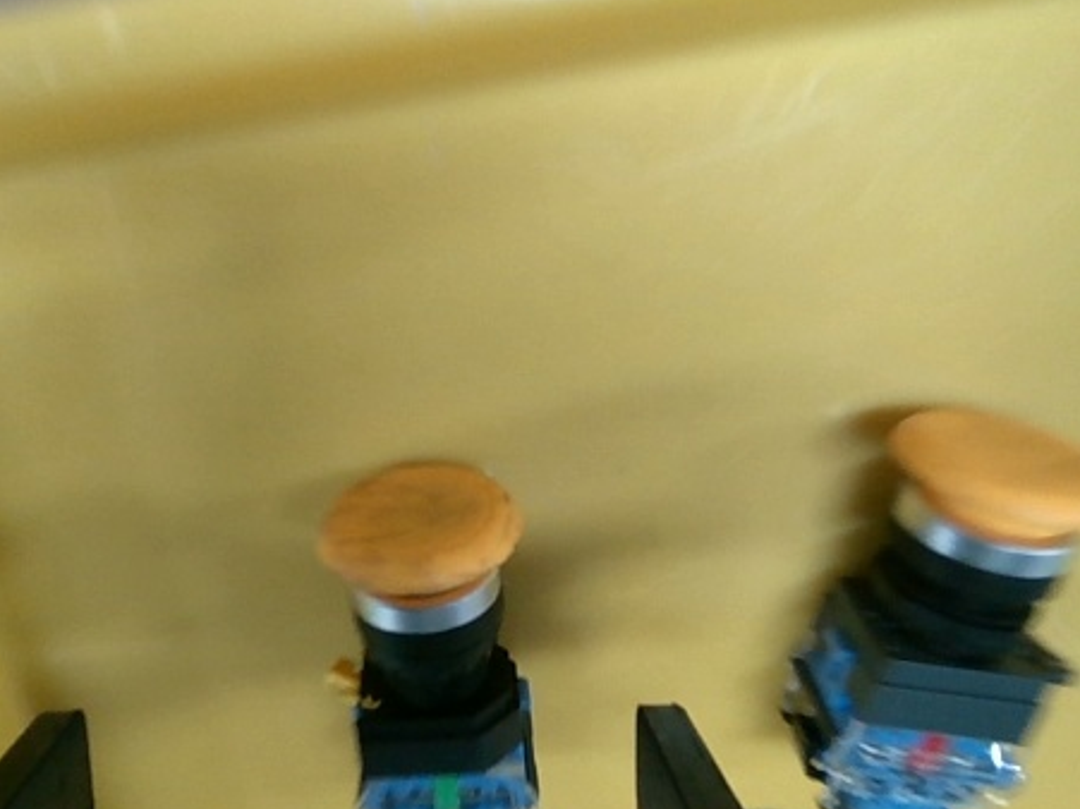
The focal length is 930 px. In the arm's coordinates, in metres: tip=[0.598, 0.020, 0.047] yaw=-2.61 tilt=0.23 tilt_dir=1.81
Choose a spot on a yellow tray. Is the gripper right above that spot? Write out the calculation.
Yellow tray: pixel (614, 202)
Where the gripper would land: (374, 663)
Gap right in the picture ≈ 0.044 m
Gap up in the picture ≈ 0.085 m
Picture right, in the arm's axes = (cos(yaw), sin(yaw)) = (cos(-2.61), sin(-2.61)) = (-0.862, -0.507)
Picture up, in the arm's axes = (-sin(yaw), cos(yaw)) = (0.507, -0.862)
Move = gap right × picture right + gap up × picture up = 0.044 × (-0.862, -0.507) + 0.085 × (0.507, -0.862) = (0.005, -0.096) m
Target = tip + move = (0.598, 0.020) + (0.005, -0.096) = (0.603, -0.076) m
Length of the move = √(0.005² + (-0.096)²) = 0.096 m
Lined up (within 0.02 m)? 0.096 ≥ 0.02, so no
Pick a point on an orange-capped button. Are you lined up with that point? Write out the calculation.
Orange-capped button: pixel (1006, 479)
Where the gripper would land: (374, 663)
Gap right in the picture ≈ 0.113 m
Gap up in the picture ≈ 0.040 m
Picture right, in the arm's axes = (cos(yaw), sin(yaw)) = (cos(-2.61), sin(-2.61)) = (-0.862, -0.507)
Picture up, in the arm's axes = (-sin(yaw), cos(yaw)) = (0.507, -0.862)
Move = gap right × picture right + gap up × picture up = 0.113 × (-0.862, -0.507) + 0.040 × (0.507, -0.862) = (-0.077, -0.092) m
Target = tip + move = (0.598, 0.020) + (-0.077, -0.092) = (0.521, -0.072) m
Length of the move = √((-0.077)² + (-0.092)²) = 0.120 m
Lined up (within 0.02 m)? 0.120 ≥ 0.02, so no
